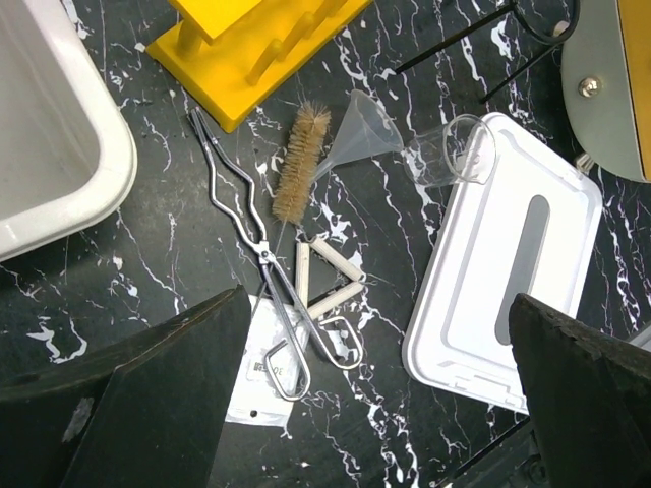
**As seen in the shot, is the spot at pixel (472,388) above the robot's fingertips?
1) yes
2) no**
2)

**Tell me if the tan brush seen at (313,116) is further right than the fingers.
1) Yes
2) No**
2)

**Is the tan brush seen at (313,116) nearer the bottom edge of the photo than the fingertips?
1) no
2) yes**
1)

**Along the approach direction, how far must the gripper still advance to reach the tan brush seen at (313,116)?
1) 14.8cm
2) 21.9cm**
2)

